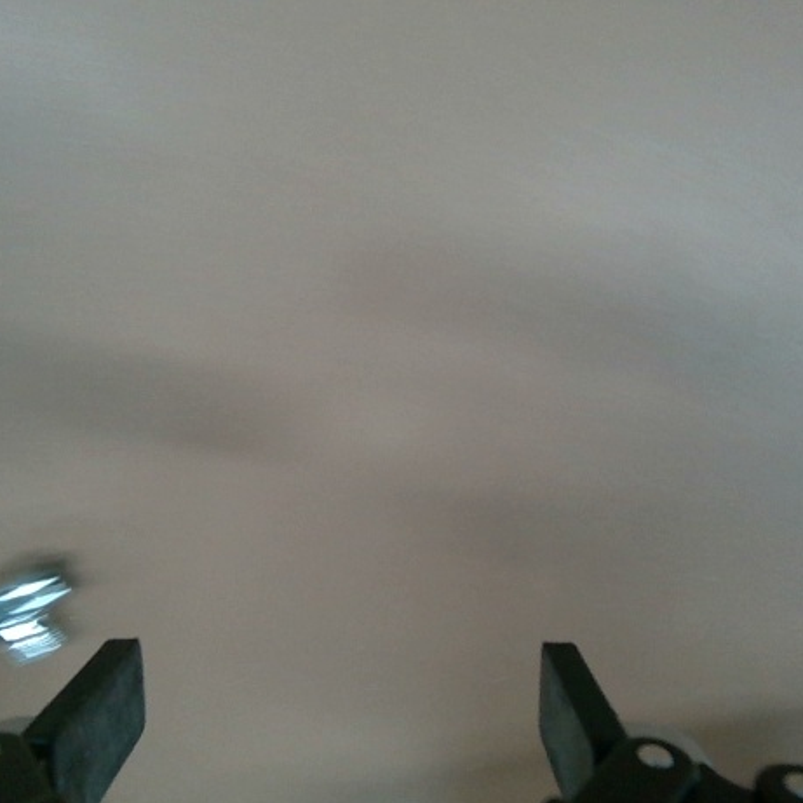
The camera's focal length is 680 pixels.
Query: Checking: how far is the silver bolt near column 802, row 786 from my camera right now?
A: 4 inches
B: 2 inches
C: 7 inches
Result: A
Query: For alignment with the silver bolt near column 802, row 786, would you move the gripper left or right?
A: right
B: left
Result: A
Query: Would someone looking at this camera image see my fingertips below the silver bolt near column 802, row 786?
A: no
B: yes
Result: A
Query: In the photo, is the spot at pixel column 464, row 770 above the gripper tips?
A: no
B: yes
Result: A
